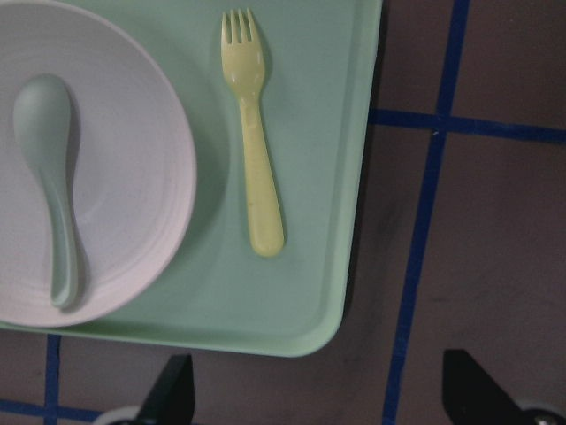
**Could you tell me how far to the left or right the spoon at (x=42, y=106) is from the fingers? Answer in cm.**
16.2 cm to the left.

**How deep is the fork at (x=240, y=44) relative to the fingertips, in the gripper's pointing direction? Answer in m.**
Roughly 0.108 m.

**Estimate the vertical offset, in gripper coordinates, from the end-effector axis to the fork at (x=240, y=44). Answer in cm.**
15.1 cm up.

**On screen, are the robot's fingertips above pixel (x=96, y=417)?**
Yes.

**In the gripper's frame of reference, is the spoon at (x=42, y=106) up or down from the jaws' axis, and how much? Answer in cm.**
11.3 cm up.

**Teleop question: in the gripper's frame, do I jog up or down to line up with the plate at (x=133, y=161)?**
Up.

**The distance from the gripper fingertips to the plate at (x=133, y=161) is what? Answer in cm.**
Roughly 17.8 cm.

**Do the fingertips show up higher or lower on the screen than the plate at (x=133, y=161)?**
Lower.

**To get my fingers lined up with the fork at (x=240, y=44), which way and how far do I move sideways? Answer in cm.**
4.0 cm to the left.

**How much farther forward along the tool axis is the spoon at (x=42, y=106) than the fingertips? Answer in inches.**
Roughly 4.0 in.

